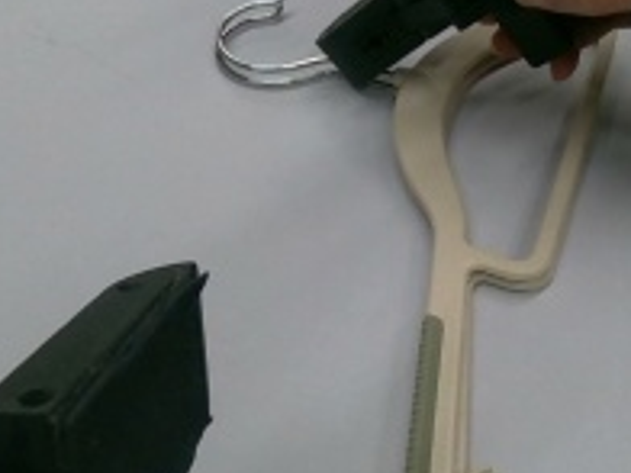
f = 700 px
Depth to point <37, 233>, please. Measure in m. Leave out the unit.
0.231

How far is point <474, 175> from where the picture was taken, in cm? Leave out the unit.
24.2

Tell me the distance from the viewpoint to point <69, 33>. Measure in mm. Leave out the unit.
304

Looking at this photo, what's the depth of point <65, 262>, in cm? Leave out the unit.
22.2

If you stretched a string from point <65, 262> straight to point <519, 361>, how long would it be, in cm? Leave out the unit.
13.9

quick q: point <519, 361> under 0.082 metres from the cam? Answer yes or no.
no

